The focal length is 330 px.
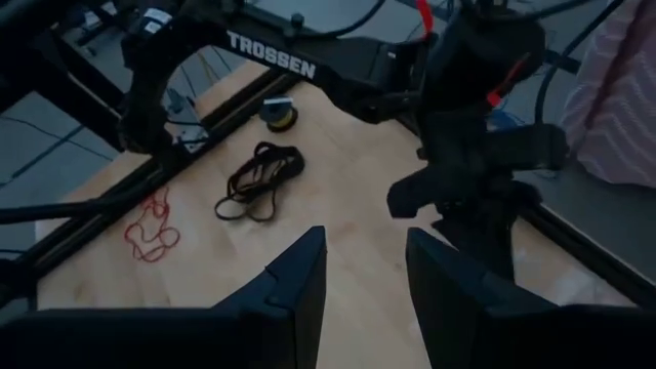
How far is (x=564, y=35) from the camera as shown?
1.460 m

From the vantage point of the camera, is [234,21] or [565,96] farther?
[565,96]

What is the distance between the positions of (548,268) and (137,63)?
1.731ft

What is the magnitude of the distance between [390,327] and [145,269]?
0.436 meters

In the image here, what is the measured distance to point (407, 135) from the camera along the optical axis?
0.548 m

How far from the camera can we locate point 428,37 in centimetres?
31.9

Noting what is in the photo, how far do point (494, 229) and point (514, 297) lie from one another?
0.244 meters

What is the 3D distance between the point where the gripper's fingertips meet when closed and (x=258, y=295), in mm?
52

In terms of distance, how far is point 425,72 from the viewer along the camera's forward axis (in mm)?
301

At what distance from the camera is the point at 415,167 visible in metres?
0.513

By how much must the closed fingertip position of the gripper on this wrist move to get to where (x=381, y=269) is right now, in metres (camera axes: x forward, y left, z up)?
(0.342, -0.058, -0.094)

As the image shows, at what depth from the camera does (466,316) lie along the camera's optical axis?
6.4 centimetres

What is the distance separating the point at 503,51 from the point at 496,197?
0.118m

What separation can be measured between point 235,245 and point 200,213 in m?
0.111

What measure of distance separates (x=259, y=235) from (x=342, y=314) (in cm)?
18.9

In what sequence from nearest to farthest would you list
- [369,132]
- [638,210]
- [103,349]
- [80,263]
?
[103,349], [369,132], [80,263], [638,210]

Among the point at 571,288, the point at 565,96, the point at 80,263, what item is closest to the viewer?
the point at 571,288

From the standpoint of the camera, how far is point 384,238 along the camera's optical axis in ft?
1.546

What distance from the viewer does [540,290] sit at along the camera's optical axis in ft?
1.247

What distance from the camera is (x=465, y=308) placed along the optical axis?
64 millimetres

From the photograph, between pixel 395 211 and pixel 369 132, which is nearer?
pixel 395 211

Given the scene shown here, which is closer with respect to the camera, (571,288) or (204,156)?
(571,288)

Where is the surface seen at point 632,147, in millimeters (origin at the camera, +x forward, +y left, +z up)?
(885, -812, 105)

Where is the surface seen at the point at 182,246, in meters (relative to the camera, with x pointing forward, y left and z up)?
(0.579, 0.259, -0.106)

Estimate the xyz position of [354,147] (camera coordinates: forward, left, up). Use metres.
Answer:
(0.571, -0.039, 0.067)

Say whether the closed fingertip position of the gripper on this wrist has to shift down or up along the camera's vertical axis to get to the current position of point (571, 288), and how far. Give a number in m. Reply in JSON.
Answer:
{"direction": "down", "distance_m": 0.097}

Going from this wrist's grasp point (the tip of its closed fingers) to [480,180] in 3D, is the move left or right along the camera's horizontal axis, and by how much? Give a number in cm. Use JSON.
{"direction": "right", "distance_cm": 11.7}
